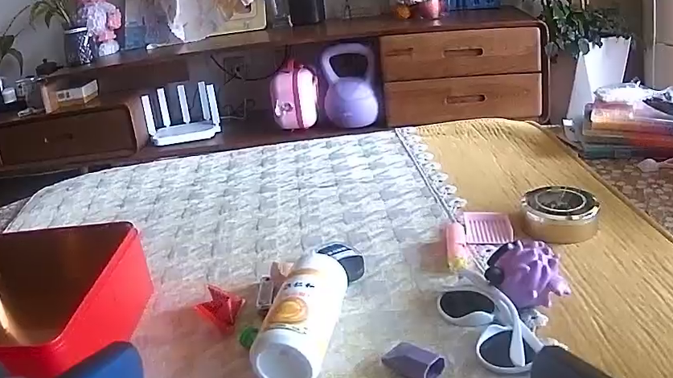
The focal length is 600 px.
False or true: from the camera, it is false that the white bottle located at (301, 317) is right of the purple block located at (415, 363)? true
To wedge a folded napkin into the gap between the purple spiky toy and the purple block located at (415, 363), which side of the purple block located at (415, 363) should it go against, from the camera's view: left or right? right
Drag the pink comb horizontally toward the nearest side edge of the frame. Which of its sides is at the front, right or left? right
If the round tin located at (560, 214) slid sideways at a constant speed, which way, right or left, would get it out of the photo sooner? right
